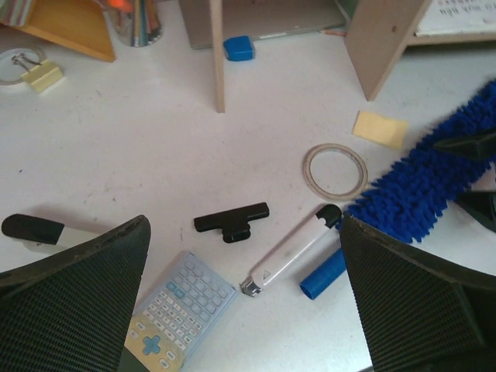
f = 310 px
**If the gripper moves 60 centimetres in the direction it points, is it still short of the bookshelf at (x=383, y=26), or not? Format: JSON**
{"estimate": false}

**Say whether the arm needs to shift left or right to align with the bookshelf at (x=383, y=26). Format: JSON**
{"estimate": "right"}

